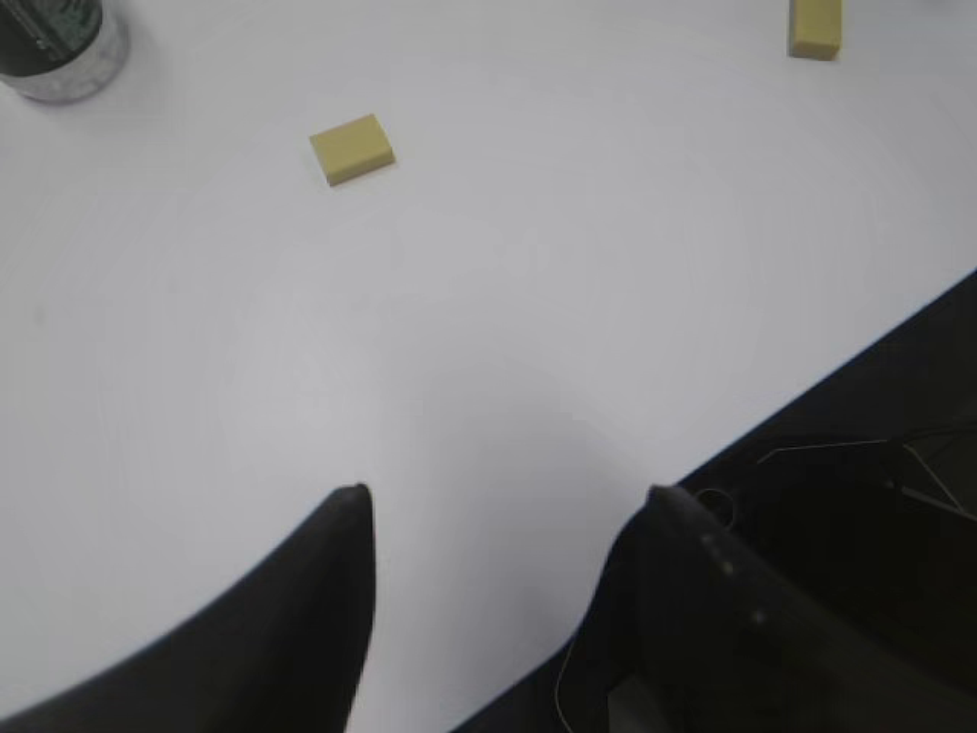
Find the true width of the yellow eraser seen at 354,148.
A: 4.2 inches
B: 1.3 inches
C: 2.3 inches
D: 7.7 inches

B

